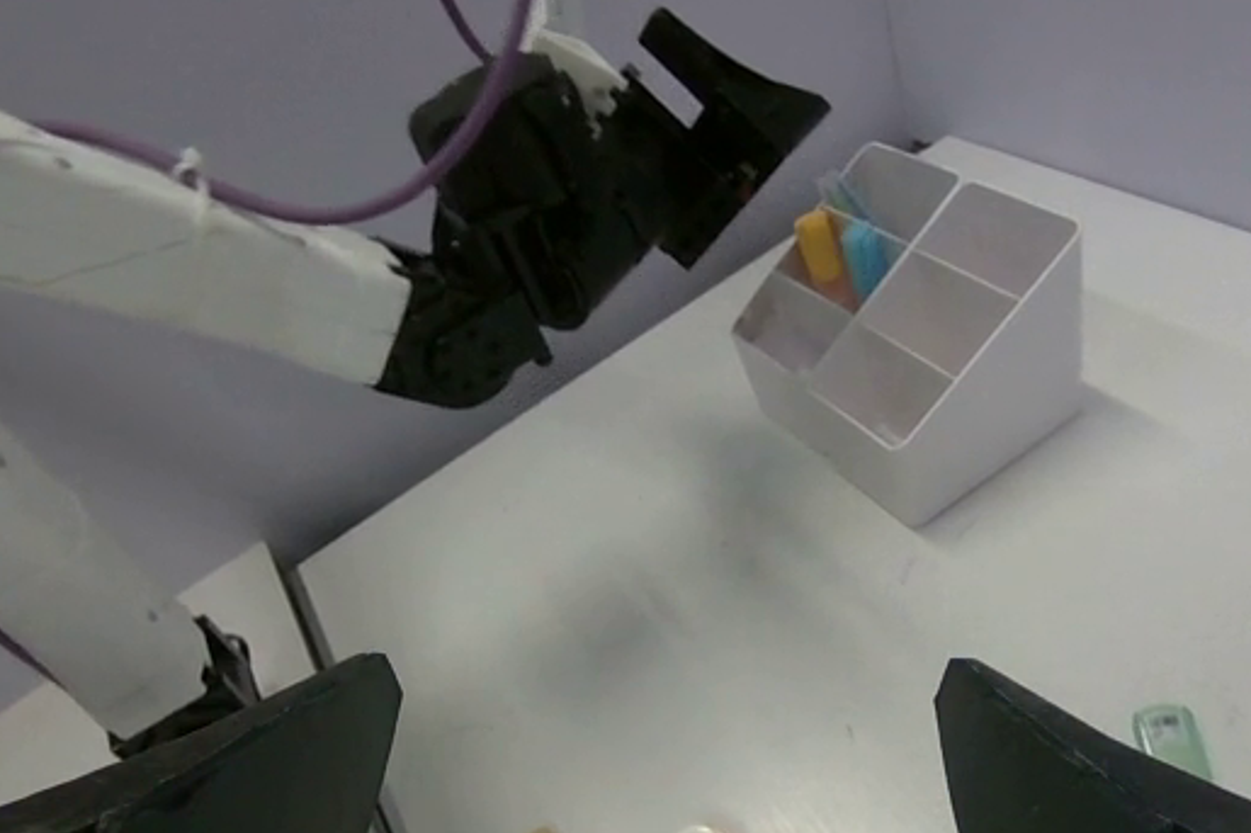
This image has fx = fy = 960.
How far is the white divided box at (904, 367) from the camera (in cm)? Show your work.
Real size ≈ 19.2 cm
Endpoints: (833, 464), (1026, 202)
Apparent size = √((1026 - 833)² + (464 - 202)²) = 325 px
Depth = focal length · real size / apparent size = 960 · 19.2 / 325 = 56.7 cm
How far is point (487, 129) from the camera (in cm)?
40.5
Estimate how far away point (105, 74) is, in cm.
58.2
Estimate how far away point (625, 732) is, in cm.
56.3
